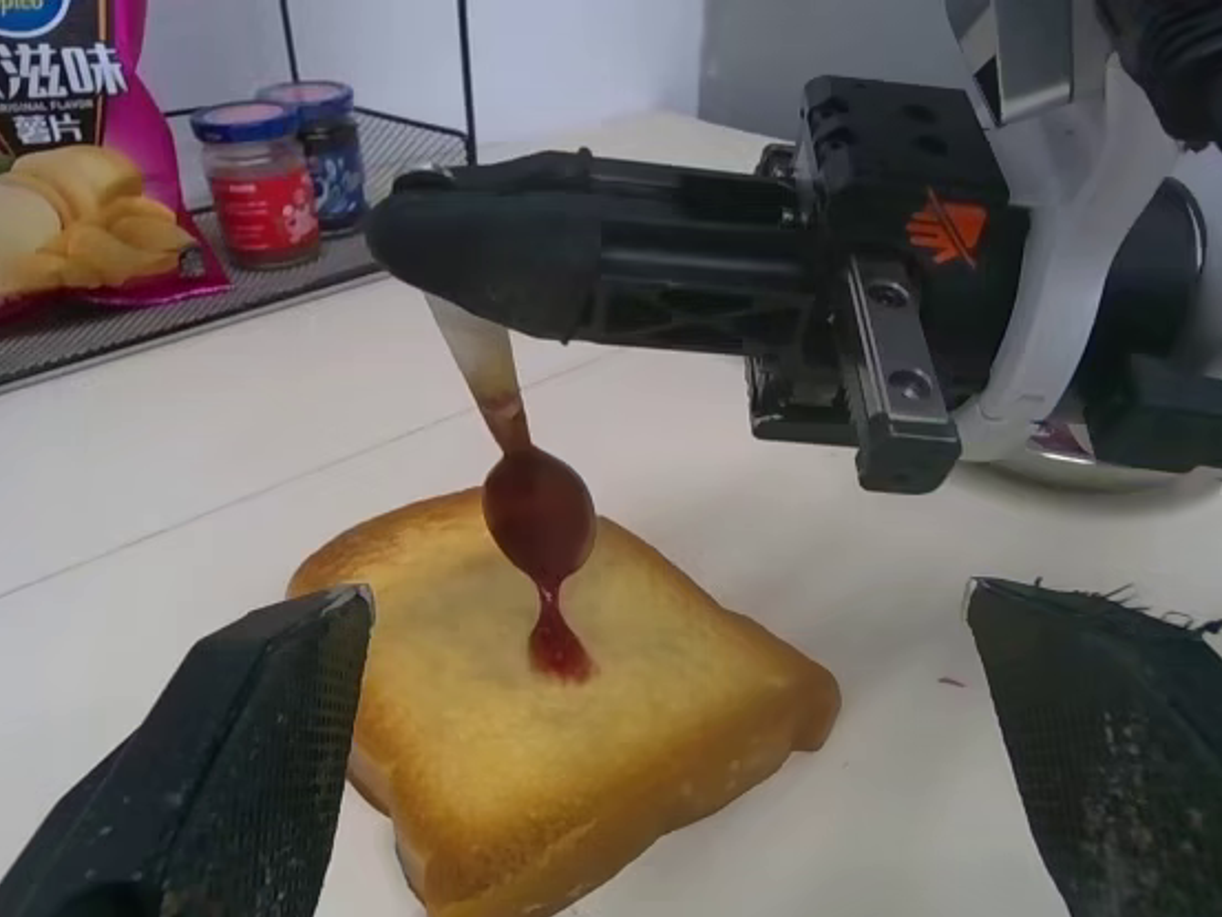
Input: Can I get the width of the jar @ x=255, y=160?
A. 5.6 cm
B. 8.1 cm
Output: A. 5.6 cm
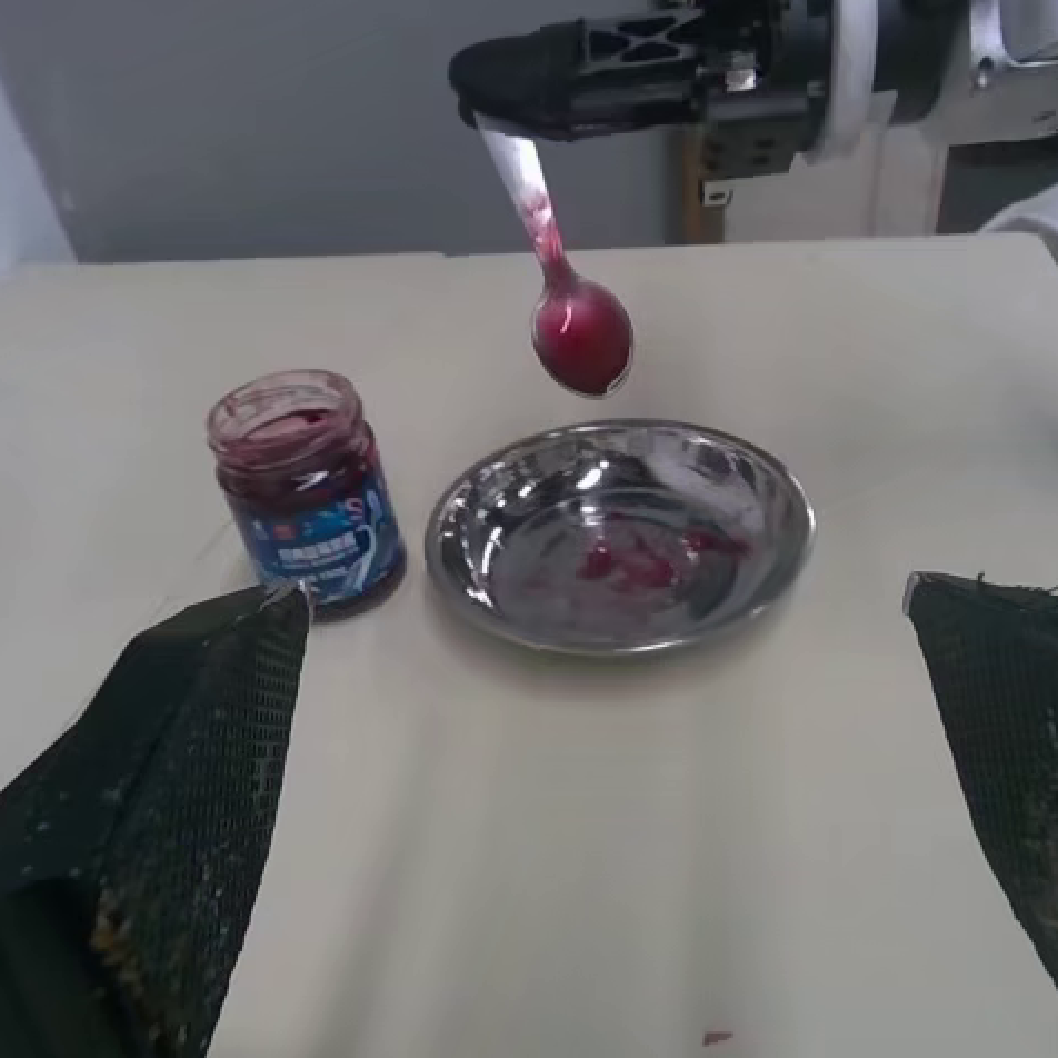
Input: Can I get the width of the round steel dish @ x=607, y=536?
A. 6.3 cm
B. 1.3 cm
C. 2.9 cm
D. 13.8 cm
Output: D. 13.8 cm
